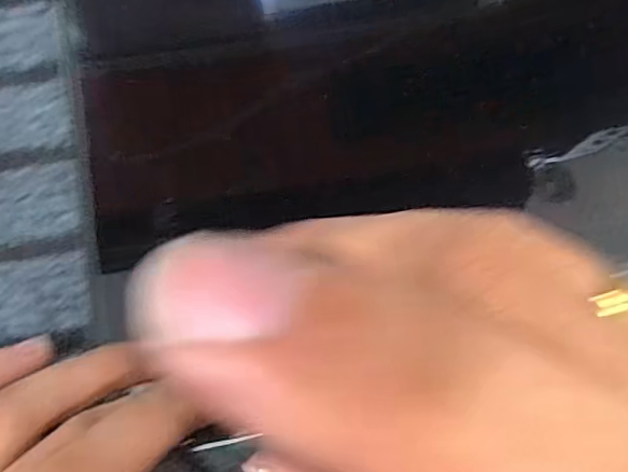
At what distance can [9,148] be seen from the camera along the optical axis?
0.748 ft

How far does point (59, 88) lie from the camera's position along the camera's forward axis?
0.231m

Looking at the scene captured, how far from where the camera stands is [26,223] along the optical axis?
0.721 feet

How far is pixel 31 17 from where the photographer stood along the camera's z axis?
241mm
